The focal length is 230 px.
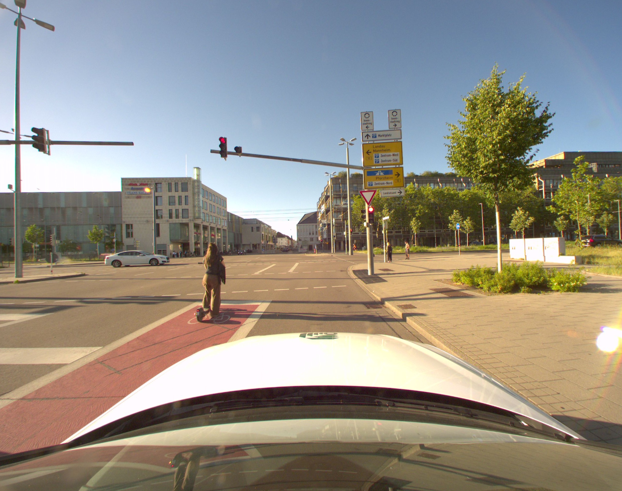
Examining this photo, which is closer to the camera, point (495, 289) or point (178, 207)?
point (495, 289)

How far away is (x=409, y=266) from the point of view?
13787mm

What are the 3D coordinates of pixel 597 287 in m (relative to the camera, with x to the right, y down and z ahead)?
(7.27, 1.11, 5.99)

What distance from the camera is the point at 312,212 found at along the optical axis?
37.3 m

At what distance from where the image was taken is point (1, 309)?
5.86 metres

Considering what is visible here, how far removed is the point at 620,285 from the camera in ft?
20.1

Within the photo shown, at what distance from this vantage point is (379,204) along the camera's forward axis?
55751mm

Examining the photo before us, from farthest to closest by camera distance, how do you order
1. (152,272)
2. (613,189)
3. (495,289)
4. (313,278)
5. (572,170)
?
(613,189), (572,170), (152,272), (313,278), (495,289)

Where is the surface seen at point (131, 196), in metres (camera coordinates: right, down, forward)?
(-47.67, -12.26, 60.49)

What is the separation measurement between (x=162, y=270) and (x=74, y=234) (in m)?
66.2

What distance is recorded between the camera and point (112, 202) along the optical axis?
6028 centimetres

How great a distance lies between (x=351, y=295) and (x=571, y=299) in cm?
494

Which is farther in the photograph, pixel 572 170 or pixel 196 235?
pixel 196 235

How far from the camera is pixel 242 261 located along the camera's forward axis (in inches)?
935

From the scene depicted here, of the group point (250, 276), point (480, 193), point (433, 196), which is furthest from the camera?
point (433, 196)

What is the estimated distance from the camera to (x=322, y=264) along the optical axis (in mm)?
17869

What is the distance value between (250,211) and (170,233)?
3977cm

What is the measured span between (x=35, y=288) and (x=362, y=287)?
41.4 feet

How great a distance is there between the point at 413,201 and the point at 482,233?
23.4m

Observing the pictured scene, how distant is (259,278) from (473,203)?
68.8 meters

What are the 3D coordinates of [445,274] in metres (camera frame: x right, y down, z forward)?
(5.49, 1.27, 9.80)

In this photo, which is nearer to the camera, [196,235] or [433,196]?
[433,196]

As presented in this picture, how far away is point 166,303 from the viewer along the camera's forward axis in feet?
20.8
